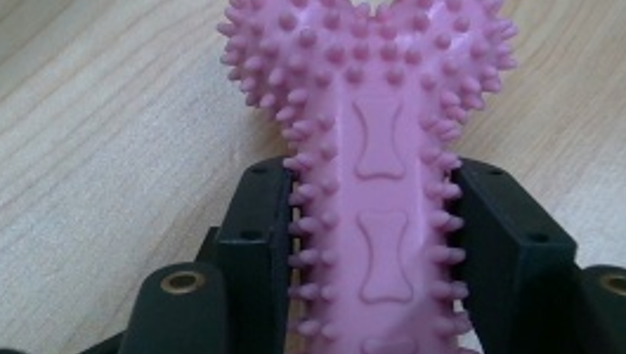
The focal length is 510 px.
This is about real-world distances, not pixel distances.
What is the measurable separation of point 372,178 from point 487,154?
6.0cm

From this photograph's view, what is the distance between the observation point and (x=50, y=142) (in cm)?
12.3

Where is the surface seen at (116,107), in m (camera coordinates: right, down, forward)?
(-0.048, -0.017, 0.126)

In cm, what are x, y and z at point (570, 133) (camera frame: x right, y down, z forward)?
(6.7, -1.1, 13.1)

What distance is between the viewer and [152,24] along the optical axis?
0.13 meters

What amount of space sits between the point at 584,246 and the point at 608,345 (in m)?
0.07

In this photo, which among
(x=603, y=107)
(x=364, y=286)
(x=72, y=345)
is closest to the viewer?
(x=364, y=286)

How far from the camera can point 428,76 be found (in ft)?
0.28

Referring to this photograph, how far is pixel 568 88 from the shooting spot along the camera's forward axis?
0.440 feet

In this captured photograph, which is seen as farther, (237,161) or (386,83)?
(237,161)

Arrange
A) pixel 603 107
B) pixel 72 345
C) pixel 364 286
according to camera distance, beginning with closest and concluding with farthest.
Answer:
1. pixel 364 286
2. pixel 72 345
3. pixel 603 107

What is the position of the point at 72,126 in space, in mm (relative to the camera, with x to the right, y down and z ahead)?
(-58, -12, 124)

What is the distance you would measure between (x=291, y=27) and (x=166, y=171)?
0.05 meters

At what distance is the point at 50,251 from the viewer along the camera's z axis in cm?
11.6

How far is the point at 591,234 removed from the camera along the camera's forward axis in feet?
0.41

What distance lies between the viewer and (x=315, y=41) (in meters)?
0.09

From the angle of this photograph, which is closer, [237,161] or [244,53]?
[244,53]

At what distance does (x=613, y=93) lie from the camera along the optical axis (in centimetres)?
13.5

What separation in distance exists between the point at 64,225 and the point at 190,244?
29 mm

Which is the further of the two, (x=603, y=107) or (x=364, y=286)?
(x=603, y=107)

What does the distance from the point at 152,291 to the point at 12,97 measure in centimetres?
8.4

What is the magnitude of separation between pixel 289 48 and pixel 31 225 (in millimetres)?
75

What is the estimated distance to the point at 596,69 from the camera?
0.14 m
